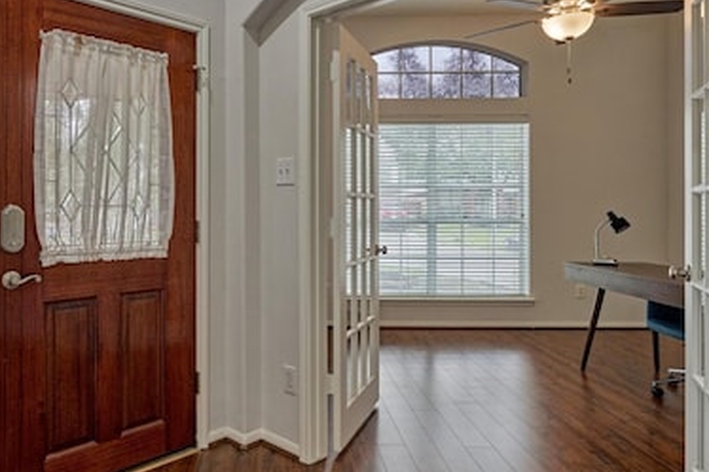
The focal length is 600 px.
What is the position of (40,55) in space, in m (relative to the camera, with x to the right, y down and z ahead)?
(-1.19, -0.68, 2.08)

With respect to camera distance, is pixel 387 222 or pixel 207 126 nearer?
pixel 207 126

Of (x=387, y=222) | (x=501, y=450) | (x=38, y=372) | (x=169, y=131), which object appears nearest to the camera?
(x=38, y=372)

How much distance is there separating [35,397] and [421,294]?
429 centimetres

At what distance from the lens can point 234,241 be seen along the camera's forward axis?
2827 mm

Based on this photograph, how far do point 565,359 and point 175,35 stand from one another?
151 inches

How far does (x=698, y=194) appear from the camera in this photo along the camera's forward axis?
2288 mm

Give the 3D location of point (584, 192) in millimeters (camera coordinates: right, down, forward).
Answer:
(2129, -428, 6056)

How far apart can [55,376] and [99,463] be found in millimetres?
438

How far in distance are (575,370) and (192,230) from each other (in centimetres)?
312

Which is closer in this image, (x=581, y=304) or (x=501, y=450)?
(x=501, y=450)

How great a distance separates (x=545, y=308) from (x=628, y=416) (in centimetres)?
251

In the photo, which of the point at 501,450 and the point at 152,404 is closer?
the point at 152,404

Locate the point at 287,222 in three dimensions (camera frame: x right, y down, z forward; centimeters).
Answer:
(-32, -6, 275)

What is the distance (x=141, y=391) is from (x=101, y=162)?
101cm

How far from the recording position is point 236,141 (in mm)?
2787

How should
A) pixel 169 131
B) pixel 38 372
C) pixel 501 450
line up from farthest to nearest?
pixel 501 450 > pixel 169 131 > pixel 38 372

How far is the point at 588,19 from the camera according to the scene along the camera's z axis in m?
4.02

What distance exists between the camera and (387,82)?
19.4ft

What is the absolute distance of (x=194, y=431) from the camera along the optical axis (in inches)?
108

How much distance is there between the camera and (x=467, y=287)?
6.07m

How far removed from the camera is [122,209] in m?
2.38

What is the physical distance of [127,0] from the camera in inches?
93.2
